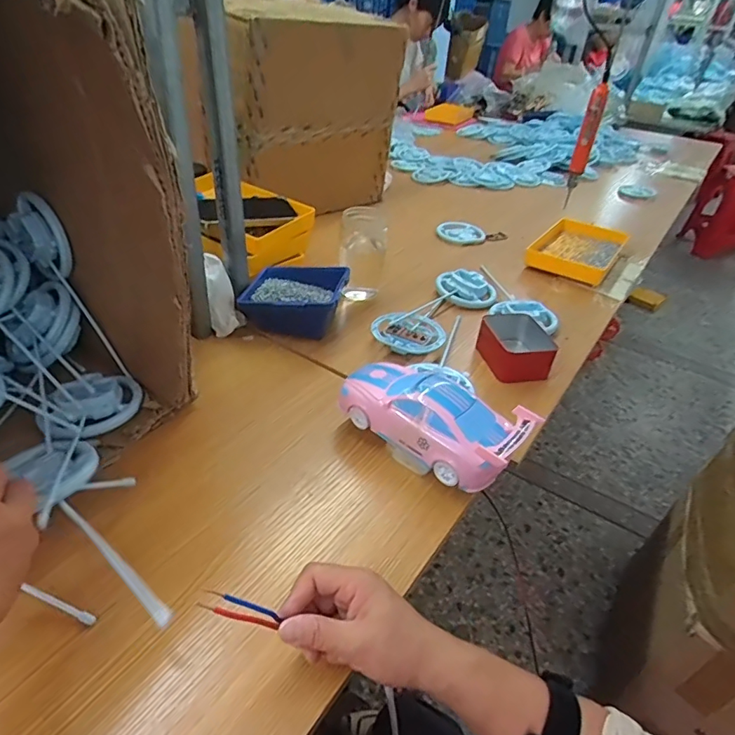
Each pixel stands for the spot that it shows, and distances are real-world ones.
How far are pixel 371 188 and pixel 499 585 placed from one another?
1.00m

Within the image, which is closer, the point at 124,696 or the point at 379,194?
the point at 124,696

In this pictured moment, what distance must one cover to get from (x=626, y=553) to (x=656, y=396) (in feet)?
2.25

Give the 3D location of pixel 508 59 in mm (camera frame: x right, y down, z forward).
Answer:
(563, -1229, 1968)

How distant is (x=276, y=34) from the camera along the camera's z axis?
2.785 ft

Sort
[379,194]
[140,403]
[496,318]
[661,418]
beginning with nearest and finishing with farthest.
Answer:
[140,403] → [496,318] → [379,194] → [661,418]

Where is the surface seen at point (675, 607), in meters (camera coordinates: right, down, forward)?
(0.551, 0.431, 0.885)

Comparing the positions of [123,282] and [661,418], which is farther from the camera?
[661,418]

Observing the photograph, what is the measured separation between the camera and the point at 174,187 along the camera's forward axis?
0.44m

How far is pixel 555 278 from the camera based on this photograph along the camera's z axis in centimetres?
89.8

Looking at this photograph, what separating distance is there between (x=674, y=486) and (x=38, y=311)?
1.64 m

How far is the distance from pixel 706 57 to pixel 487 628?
133.0 cm

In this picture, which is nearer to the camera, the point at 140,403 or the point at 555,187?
the point at 140,403

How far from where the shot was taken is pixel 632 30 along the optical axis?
115.7 cm

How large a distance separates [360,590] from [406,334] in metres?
0.40

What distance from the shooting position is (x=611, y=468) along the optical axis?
152.9cm

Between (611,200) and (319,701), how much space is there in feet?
4.10

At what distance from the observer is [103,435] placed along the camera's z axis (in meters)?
0.52

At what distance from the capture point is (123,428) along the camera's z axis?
53.1 centimetres

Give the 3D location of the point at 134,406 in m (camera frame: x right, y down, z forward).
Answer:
(-0.256, 0.043, 0.543)

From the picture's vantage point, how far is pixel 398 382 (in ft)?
1.72

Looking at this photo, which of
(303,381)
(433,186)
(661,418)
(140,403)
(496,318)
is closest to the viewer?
(140,403)

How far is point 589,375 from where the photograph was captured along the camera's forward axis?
5.853ft
